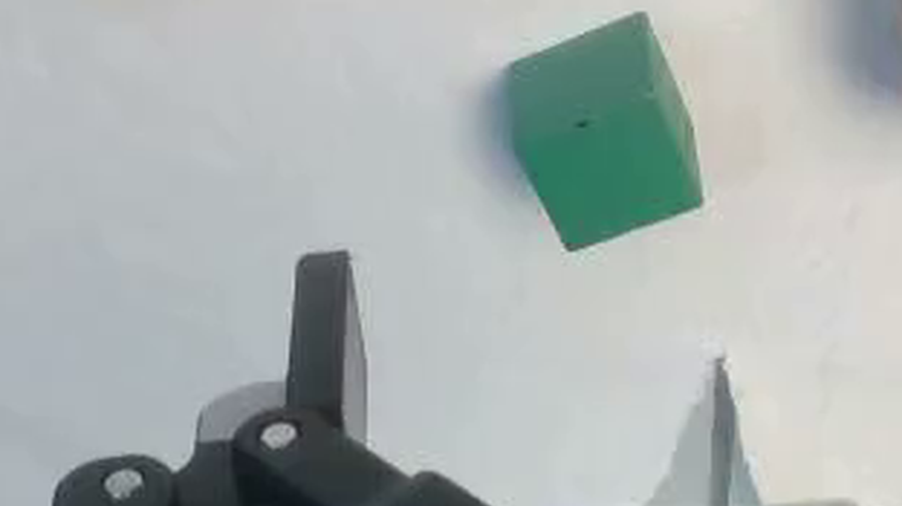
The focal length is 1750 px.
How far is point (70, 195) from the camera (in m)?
0.649
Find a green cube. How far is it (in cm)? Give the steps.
Pixel: (602, 134)
Edges: (565, 41), (639, 226)
Apparent span = √((639 − 565)² + (226 − 41)²) = 199 px
True span ≈ 6.7 cm
Depth = focal length × true span / apparent span = 1750 × 6.7 / 199 = 58.9 cm
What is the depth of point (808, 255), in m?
0.663
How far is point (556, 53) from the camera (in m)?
0.597
